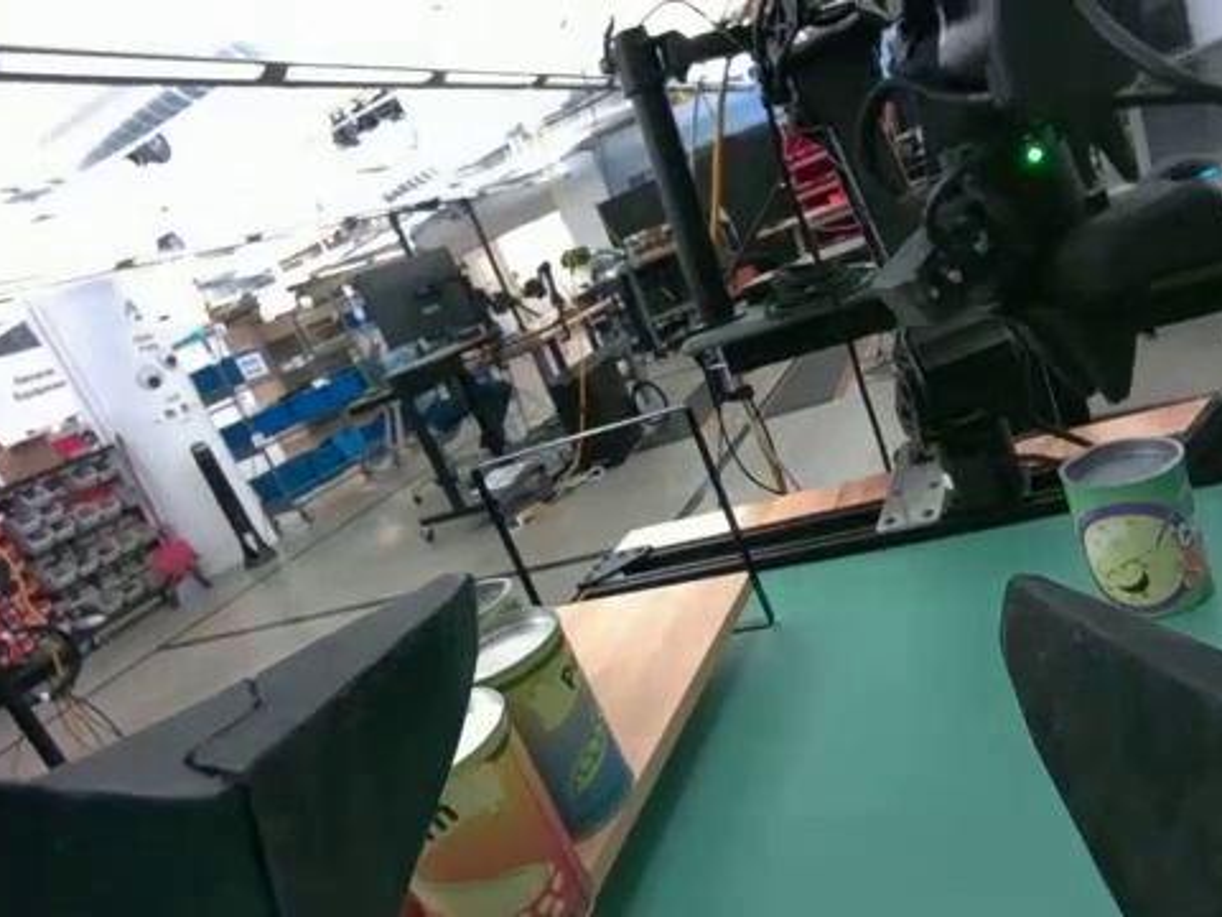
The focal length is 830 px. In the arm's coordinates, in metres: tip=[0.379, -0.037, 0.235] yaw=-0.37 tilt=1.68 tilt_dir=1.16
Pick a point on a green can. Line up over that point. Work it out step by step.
Green can: at (1129, 487)
Going straight down, the gripper lands: below the picture
Error right in the picture: about 0.196 m
Error up in the picture: about 0.315 m
Picture right, in the arm's axes = (cos(yaw), sin(yaw)) = (cos(-0.37), sin(-0.37)) = (0.932, -0.362)
Picture up, in the arm's axes = (-sin(yaw), cos(yaw)) = (0.362, 0.932)
Move = error right * picture right + error up * picture up = 0.196 * (0.932, -0.362) + 0.315 * (0.362, 0.932) = (0.297, 0.223) m
Goal = tip + move = (0.379, -0.037) + (0.297, 0.223) = (0.676, 0.186) m
Length of the move = sqrt(0.297^2 + 0.223^2) = 0.371 m
Lined up already (within 0.02 m)? 0.371 >= 0.02, so no
